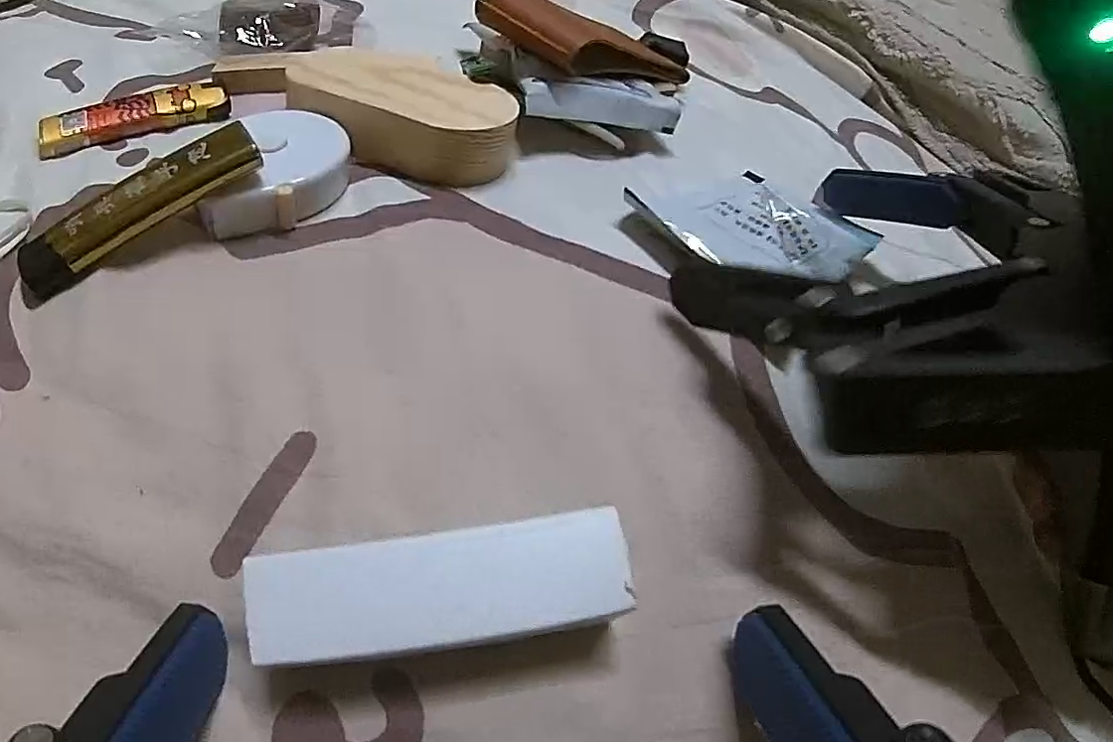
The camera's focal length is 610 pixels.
Prompt: Need depth of the pink-and-white cartoon-print bedsheet at <482, 373> from the camera. I need it in inches. A rough figure will do. Spell it out.
Response: Six inches.

Prompt: Which one's further back, the red-and-gold wrapped bar at <132, 119> or the dark gold-lettered bar at <137, 209>?
Response: The red-and-gold wrapped bar.

Prompt: Is the round white tape measure at <291, 169> farther from the camera than the white rectangular cardboard box at <436, 588>, or is it the other way around?
Response: The round white tape measure.

Prompt: How far away from the viewer does the heart-shaped pale wooden box at <410, 114> sit? I need it in inches. A rough figure will do. Spell it out.
Response: Seven inches.

